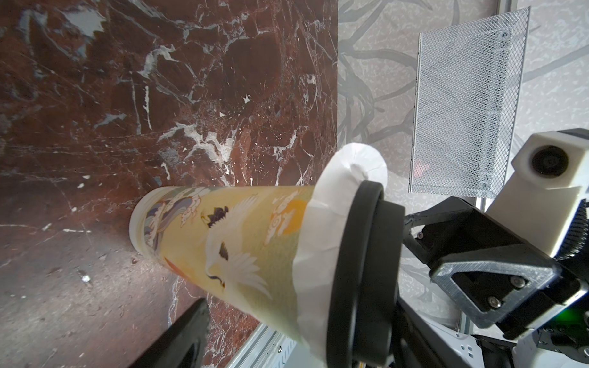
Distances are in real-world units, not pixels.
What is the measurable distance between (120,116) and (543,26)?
79.2 cm

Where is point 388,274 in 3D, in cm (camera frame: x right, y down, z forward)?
(3.4, 3.1, 7.8)

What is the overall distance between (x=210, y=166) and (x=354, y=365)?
0.676 ft

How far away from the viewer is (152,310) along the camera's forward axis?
0.185 metres

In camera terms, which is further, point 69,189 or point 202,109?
point 202,109

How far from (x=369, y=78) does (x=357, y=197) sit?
665mm

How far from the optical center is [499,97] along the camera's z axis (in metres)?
0.481

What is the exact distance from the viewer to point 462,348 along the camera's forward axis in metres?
0.384

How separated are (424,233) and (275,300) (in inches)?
7.18

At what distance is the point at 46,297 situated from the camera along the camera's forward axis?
0.128 metres

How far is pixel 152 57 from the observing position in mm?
175

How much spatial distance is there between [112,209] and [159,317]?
10.1cm

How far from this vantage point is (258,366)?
332 millimetres

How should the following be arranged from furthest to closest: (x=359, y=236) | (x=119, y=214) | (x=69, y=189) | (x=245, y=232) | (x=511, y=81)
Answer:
(x=511, y=81), (x=119, y=214), (x=69, y=189), (x=245, y=232), (x=359, y=236)

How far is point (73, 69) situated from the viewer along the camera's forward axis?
0.135 m

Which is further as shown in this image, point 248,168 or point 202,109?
point 248,168

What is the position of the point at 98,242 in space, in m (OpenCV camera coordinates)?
(-0.137, 0.038, 0.150)

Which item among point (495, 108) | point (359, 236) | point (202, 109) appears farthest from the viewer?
point (495, 108)

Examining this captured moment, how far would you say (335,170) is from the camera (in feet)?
0.300

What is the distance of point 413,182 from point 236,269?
55.7cm

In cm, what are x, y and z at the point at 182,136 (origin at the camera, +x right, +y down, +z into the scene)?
(-10.5, -4.1, 20.2)

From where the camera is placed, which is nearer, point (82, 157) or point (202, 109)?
point (82, 157)

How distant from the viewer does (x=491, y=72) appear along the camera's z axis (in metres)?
0.480
